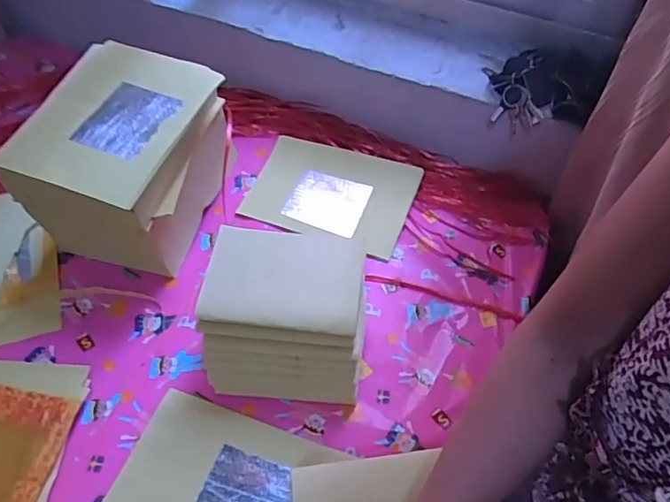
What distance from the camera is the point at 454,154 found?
2.514ft

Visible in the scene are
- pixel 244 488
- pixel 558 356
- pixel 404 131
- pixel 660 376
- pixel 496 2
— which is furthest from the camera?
pixel 404 131

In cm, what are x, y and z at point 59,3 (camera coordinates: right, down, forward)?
(-48.9, -44.1, 96.7)

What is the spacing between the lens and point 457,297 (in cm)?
67.4

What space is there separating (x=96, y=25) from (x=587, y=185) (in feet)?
2.96

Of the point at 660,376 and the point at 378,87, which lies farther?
the point at 378,87

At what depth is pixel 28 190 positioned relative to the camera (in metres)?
0.60

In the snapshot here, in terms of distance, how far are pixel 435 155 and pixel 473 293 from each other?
23.4cm

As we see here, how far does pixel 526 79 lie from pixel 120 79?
0.52 meters

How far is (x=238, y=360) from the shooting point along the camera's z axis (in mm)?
562

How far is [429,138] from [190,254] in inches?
15.06

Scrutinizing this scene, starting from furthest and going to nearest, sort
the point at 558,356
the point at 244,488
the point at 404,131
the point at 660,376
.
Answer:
the point at 404,131 > the point at 244,488 > the point at 558,356 > the point at 660,376

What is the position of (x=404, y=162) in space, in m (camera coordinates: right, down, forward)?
(0.103, -0.133, 0.782)

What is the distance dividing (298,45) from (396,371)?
1.614ft

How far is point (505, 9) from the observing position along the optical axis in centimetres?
69.2

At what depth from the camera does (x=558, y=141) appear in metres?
0.68

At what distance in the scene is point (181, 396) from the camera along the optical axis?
608mm

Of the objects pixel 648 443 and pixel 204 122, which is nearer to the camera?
pixel 648 443

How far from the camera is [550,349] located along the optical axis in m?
0.34

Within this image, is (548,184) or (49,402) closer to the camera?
(49,402)

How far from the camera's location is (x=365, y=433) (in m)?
0.58

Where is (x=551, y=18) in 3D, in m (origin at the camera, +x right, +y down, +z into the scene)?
(0.279, -0.300, 0.664)

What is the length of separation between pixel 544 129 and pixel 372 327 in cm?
33.9
